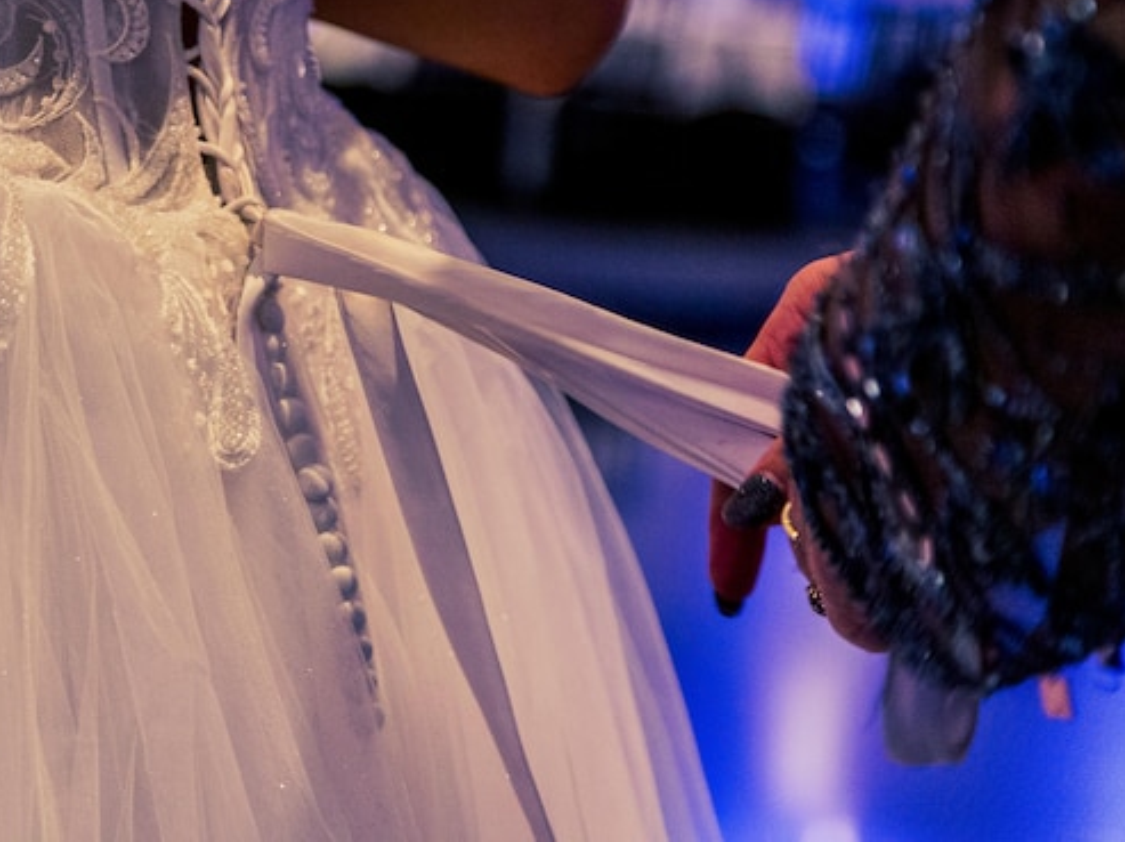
**Quick one: the ribbon tail at pixel 553,338 or the surface at 950,635, which is farther out from the camera?**
The ribbon tail at pixel 553,338

**What is the depth value of the surface at 44,12? (Unit: centimetres)**
119.9 centimeters

**How far from the camera would you say the surface at 968,516 is? (Unit: centimetres)**
86.4 centimeters

**Please tell me the depth of the surface at 81,300 as seen from the camera. (Unit: centimetres)**
114.6 centimeters

**Estimate the real-world distance between the ribbon tail at pixel 553,338 and the surface at 81,300. (Unit: centimetres)**
19.1 centimeters

